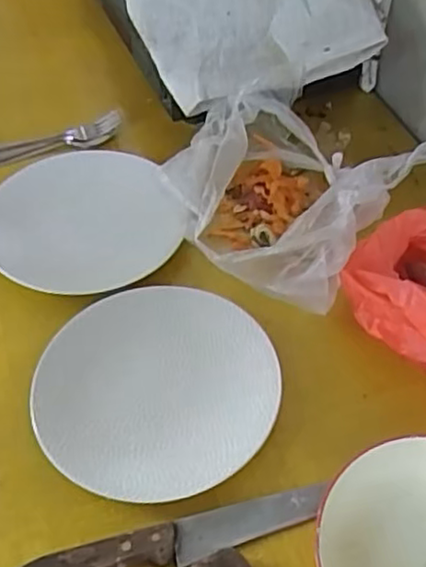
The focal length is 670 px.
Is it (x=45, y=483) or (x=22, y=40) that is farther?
(x=22, y=40)

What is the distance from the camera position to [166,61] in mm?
758

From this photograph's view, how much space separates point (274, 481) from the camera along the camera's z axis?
0.544 meters

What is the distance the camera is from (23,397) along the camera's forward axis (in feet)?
1.954

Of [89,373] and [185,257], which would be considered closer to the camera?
[89,373]

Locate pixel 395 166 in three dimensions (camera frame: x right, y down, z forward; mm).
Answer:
(171, -110, 610)

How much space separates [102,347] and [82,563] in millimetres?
181

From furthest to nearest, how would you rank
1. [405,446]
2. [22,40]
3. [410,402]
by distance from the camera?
[22,40], [410,402], [405,446]

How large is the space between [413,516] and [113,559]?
8.92 inches

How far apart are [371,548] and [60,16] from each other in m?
0.803

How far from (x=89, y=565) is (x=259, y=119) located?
47.5cm

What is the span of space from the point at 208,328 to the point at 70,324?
12.6 centimetres

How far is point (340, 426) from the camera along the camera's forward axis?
582 millimetres

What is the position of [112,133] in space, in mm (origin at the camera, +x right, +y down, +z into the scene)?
(-117, -178, 802)

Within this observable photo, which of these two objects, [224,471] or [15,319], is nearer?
[224,471]

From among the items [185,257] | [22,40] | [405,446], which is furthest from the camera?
[22,40]

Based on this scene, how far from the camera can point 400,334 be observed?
1.933 ft

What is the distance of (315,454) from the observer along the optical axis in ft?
1.850

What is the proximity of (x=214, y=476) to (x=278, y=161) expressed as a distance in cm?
37.8

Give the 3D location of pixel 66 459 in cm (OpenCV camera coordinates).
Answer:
(-11.3, 13.8, 54.5)

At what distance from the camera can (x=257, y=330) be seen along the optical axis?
0.597 m

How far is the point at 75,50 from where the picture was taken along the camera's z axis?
906 mm

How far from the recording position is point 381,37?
73.1 cm
